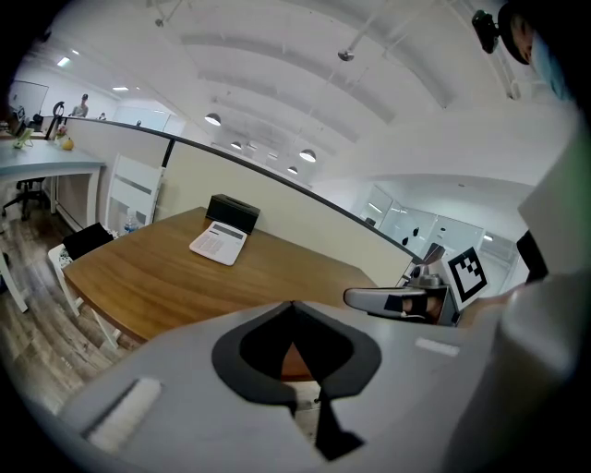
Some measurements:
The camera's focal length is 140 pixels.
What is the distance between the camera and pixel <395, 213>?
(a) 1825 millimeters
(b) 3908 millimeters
(b)
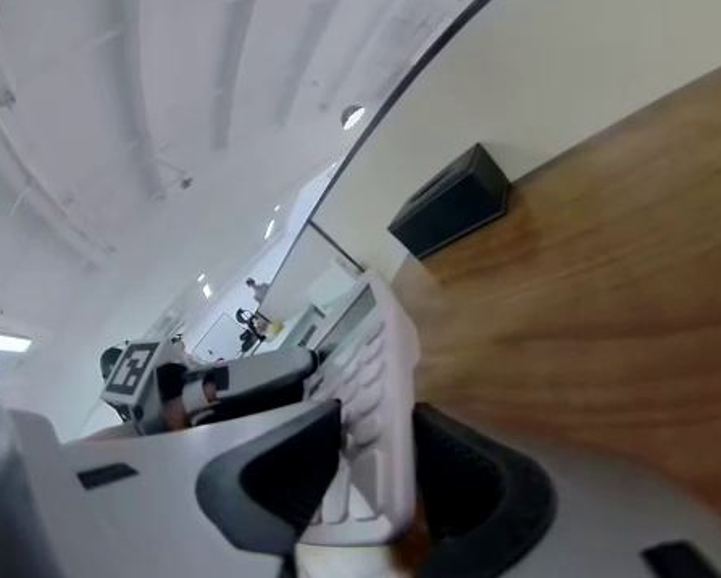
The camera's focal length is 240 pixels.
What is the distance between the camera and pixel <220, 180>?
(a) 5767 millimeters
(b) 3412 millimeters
(b)
